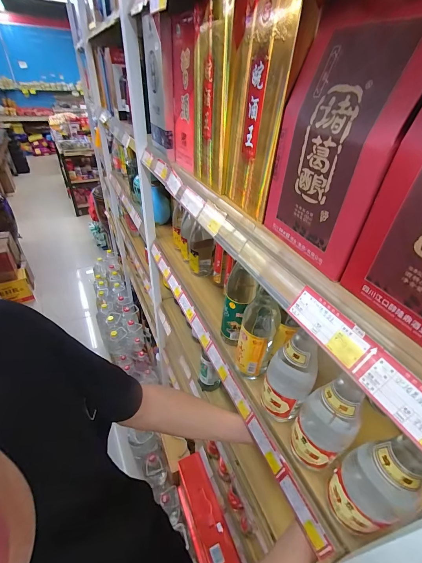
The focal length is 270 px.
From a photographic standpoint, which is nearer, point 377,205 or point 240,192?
point 377,205

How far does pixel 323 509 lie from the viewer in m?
0.37

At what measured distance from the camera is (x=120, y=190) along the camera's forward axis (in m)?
1.44

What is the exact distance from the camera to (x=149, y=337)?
1.99m

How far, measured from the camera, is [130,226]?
1.49 m

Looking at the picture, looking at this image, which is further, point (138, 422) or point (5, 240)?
point (5, 240)

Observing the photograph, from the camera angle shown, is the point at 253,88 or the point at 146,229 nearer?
the point at 253,88

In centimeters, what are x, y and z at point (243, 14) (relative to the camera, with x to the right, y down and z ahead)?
(4.3, -34.7, 34.8)

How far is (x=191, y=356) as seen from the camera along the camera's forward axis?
3.013 ft

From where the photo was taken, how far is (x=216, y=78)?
41.0cm

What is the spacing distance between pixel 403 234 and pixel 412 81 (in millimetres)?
116

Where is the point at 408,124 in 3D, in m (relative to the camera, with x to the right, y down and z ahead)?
(0.154, -0.122, 0.208)

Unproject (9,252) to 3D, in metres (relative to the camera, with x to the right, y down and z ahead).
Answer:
(-1.465, -0.213, 1.940)

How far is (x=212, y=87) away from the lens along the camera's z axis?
42.9 centimetres

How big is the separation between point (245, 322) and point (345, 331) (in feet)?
0.95

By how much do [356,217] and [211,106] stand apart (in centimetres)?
33.2

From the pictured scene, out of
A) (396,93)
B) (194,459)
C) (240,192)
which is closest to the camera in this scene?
(396,93)

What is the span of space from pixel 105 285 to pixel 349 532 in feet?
6.95

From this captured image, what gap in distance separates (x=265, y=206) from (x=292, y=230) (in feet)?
0.24

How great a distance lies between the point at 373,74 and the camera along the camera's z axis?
0.742 feet

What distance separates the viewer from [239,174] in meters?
0.44

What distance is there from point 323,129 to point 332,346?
218mm

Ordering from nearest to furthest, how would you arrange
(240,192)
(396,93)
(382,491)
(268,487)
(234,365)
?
(396,93) < (382,491) < (240,192) < (234,365) < (268,487)
